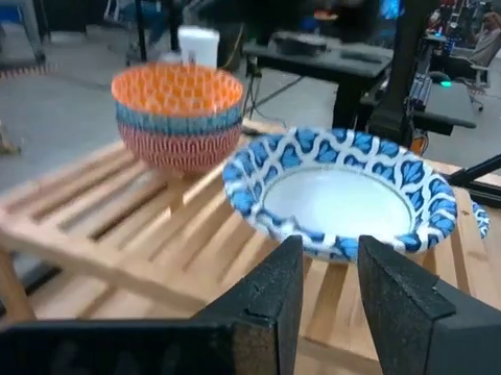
end effector advance needed to reach the blue-patterned bowl located at (331, 186): 202 mm
